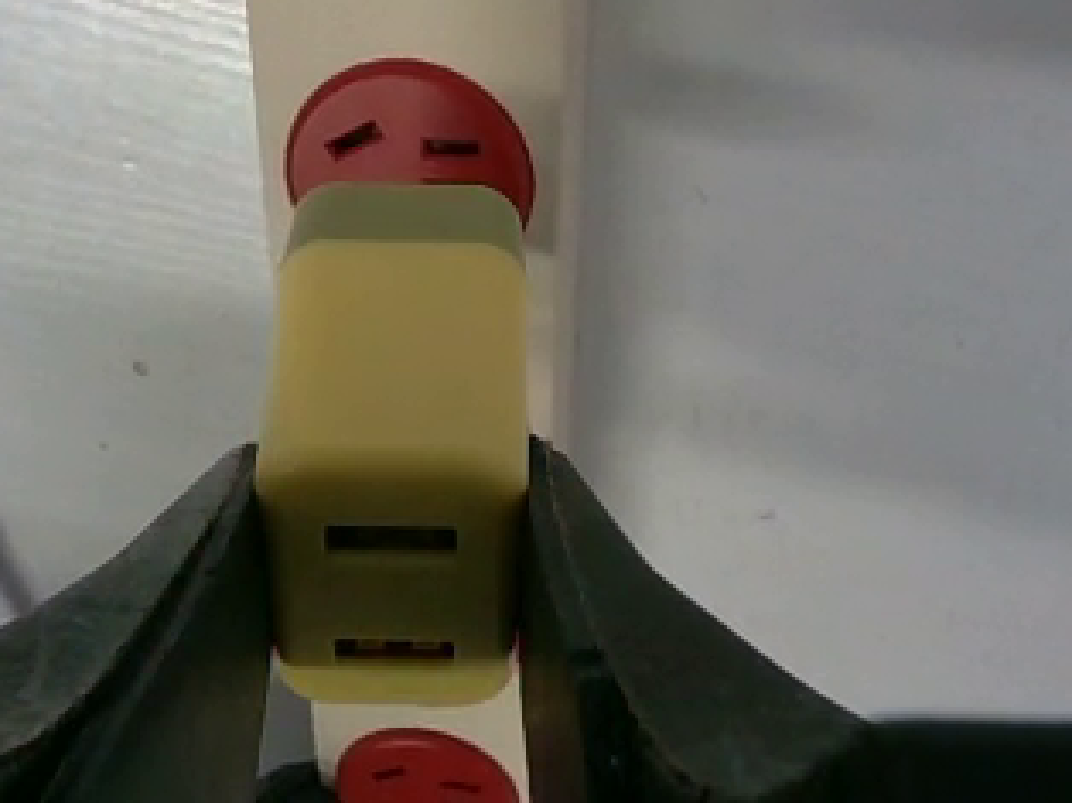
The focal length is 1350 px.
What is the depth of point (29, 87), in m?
0.23
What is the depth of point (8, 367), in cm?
26.7
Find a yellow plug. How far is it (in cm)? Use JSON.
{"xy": [397, 435], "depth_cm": 12.7}
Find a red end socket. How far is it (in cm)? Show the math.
Pixel: (384, 121)
Opposite edges: (294, 123), (528, 147)
Apparent size = √((528 - 294)² + (147 - 123)²) = 235 px
Real size ≈ 3.3 cm
Depth = focal length · real size / apparent size = 1350 · 3.3 / 235 = 19.0 cm
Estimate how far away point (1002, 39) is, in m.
0.20
